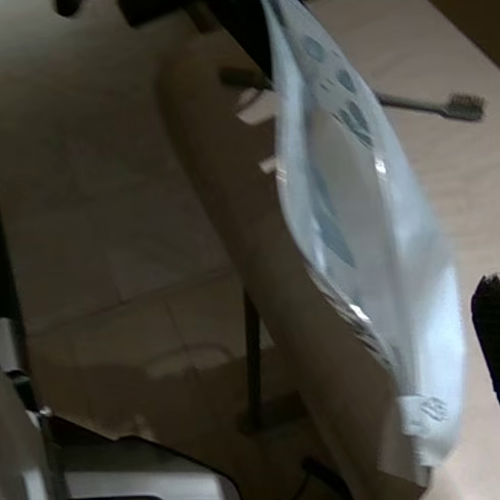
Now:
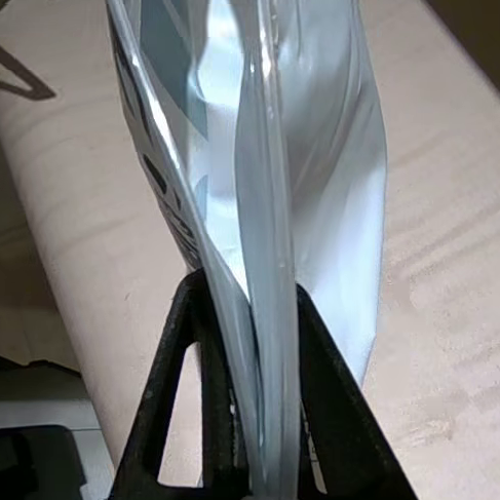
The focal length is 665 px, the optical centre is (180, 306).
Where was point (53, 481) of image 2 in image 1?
out of view
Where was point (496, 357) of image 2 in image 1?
out of view
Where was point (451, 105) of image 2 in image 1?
out of view
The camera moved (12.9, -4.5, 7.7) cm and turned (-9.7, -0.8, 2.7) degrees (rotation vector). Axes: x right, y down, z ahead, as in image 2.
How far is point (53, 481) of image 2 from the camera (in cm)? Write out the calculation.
Same point in image 1: out of view, so can't triangulate
Depth by eye ≈ 77.1 cm
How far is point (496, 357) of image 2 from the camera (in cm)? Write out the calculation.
Same point in image 1: out of view, so can't triangulate
Depth by eye ≈ 24.1 cm
